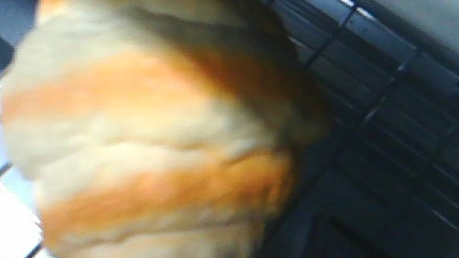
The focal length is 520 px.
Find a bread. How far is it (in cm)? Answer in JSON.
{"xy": [148, 138], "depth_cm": 10.8}
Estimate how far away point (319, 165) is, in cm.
21.5
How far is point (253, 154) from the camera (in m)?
0.12
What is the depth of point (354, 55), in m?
0.24
